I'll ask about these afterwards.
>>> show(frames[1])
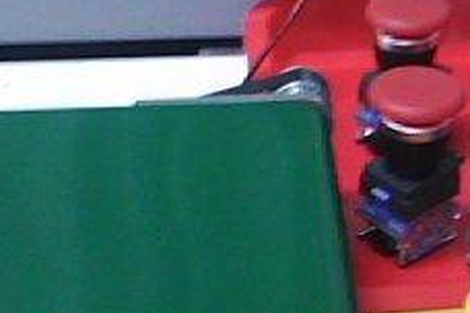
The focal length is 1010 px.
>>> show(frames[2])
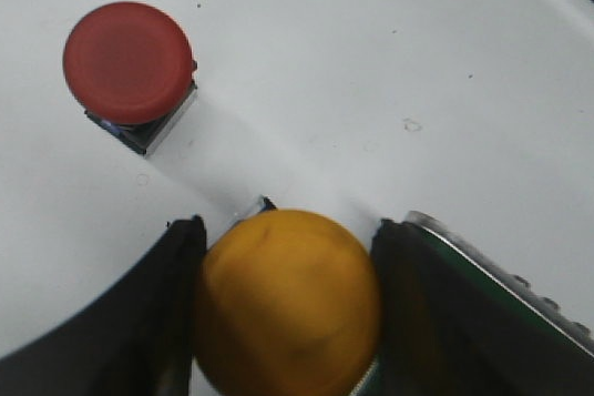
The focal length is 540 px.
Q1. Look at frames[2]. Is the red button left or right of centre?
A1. left

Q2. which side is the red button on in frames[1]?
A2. right

